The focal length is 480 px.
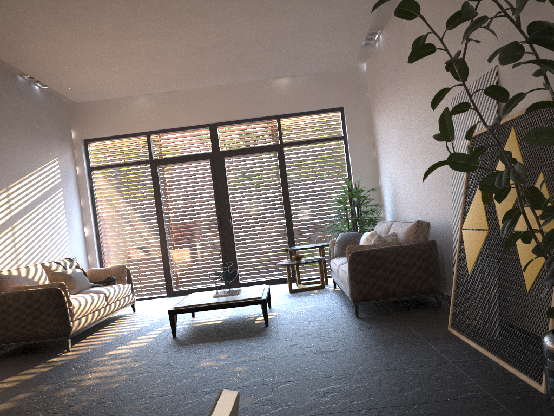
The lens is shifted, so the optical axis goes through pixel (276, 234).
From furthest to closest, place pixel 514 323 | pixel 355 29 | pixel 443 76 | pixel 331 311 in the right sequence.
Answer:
pixel 355 29, pixel 331 311, pixel 443 76, pixel 514 323

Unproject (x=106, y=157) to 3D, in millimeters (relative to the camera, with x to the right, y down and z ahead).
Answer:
(-3002, -1353, 8426)

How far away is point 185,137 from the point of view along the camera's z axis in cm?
839

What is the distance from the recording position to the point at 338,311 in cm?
535

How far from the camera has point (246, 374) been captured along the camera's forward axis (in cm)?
350

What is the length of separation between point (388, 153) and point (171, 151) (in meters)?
3.72

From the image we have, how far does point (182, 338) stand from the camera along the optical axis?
4.96 meters

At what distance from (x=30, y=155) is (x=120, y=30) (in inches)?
99.0

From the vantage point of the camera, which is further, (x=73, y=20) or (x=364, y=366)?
(x=73, y=20)

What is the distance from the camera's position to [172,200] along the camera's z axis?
8.43 m

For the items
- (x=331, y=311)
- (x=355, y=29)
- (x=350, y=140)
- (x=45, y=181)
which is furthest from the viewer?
(x=350, y=140)

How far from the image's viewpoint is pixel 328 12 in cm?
558

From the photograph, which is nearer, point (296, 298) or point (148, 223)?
point (296, 298)

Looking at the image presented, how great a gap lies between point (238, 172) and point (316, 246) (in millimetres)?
2025

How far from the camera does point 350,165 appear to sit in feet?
27.2

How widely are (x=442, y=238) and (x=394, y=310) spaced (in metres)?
0.95

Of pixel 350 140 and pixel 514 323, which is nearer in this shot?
pixel 514 323

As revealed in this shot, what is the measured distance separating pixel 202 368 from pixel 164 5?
3.63m

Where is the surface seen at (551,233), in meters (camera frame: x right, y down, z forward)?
(1.16, -0.01, 2.02)

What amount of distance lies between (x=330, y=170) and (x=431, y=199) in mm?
3136

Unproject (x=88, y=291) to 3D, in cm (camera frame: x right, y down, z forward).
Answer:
(-243, 74, 618)

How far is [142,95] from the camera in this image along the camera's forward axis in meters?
8.21

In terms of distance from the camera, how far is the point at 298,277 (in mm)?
7642
